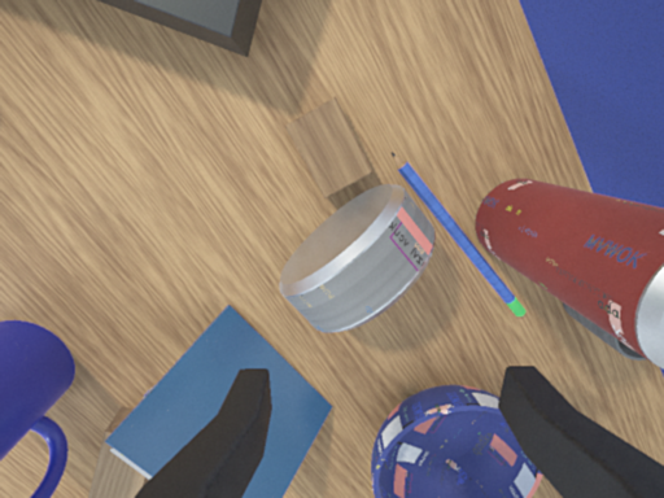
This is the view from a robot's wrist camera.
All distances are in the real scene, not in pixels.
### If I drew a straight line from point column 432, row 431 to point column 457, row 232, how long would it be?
0.17 m

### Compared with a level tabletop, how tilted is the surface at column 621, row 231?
90°

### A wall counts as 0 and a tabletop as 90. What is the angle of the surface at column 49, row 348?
0°

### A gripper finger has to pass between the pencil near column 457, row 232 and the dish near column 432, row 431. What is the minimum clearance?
0.06 m

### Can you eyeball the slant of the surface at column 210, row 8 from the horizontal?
0°

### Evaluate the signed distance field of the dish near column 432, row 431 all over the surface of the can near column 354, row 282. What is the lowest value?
0.10 m

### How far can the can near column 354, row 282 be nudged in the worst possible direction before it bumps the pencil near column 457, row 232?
0.02 m

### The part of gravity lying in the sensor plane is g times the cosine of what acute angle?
72°

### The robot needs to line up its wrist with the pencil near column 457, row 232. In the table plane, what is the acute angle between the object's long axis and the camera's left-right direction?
48°

